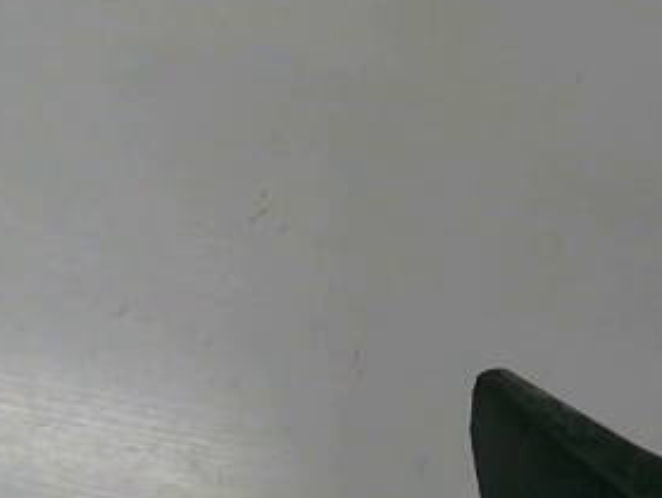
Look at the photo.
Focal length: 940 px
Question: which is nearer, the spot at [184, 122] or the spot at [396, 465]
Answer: The spot at [396, 465] is closest.

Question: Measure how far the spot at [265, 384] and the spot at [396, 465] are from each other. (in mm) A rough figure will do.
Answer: ~69 millimeters

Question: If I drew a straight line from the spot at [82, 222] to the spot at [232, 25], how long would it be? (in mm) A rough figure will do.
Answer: Approximately 131 millimeters.

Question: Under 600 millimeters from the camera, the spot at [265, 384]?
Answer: Yep.

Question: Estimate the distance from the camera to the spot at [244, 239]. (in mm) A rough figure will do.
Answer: About 454 millimeters from the camera.

